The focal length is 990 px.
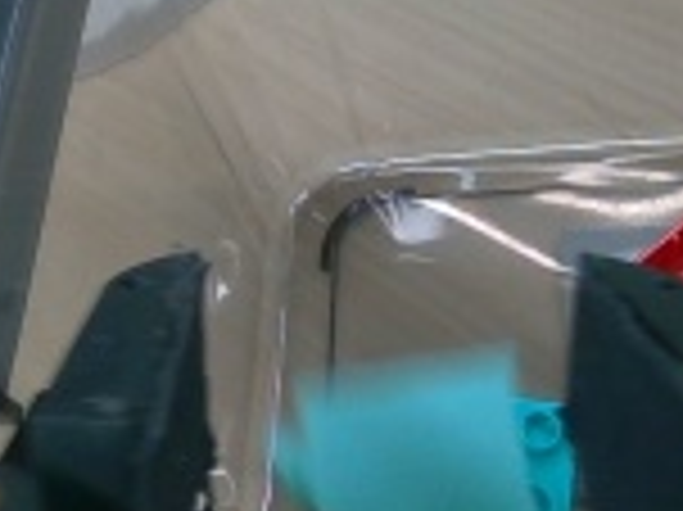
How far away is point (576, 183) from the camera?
0.873 feet

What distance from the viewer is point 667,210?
25.8 cm

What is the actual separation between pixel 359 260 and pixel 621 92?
88mm

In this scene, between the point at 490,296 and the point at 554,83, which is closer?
the point at 490,296

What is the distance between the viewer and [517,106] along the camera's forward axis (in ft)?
0.921

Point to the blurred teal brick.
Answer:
(422, 472)

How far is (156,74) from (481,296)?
0.101m

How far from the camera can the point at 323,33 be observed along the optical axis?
0.997ft

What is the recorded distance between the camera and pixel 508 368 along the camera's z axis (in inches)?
9.67

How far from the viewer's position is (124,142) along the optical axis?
0.195 metres

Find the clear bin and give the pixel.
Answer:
(33, 65)

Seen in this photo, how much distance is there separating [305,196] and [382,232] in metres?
0.025

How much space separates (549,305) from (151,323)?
176 mm

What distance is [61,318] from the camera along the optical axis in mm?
157

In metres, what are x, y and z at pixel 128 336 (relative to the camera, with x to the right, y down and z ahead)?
(-0.019, 0.007, 0.087)

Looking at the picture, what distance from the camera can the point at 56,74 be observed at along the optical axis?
16.5 centimetres

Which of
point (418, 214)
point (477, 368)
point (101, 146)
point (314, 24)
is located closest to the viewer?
point (101, 146)

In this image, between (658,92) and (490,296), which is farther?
(658,92)

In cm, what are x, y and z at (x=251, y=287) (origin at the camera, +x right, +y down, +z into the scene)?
(-2.5, 0.9, 26.8)
